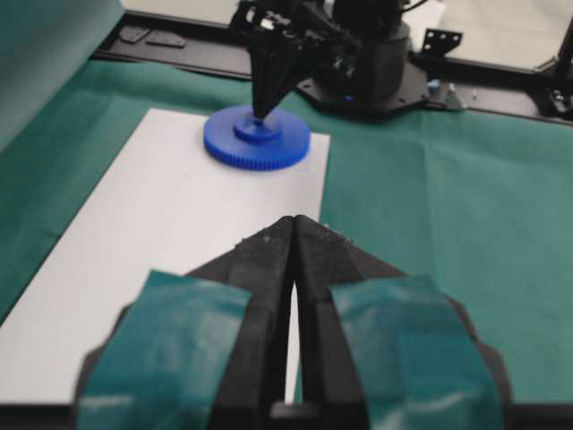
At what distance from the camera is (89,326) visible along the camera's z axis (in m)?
0.412

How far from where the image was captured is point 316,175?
1.980 ft

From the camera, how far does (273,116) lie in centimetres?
64.8

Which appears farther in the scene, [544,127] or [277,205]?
[544,127]

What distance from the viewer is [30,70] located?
0.659 m

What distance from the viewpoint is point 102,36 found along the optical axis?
843 mm

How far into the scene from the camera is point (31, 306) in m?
0.422

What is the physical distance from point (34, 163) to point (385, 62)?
42.8cm

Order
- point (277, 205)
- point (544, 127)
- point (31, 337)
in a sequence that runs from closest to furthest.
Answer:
point (31, 337)
point (277, 205)
point (544, 127)

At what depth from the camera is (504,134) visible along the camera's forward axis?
0.707 meters

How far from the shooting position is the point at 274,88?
57.2cm

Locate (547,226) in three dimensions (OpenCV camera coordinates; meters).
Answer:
(0.273, 0.015, 0.571)

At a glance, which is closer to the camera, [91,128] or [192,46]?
[91,128]

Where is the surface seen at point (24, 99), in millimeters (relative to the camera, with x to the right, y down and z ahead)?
(-282, -125, 636)

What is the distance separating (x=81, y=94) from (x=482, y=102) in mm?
541

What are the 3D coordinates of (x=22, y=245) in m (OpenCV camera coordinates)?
(-0.213, 0.028, 0.477)

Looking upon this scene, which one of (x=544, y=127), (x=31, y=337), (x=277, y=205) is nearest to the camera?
(x=31, y=337)

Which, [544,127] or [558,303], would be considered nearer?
[558,303]

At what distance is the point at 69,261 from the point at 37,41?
0.348m

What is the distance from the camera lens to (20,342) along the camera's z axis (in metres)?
0.395

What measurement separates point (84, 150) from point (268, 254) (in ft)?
1.751

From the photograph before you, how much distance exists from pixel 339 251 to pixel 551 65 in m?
0.896

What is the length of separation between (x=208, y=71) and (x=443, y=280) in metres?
0.455
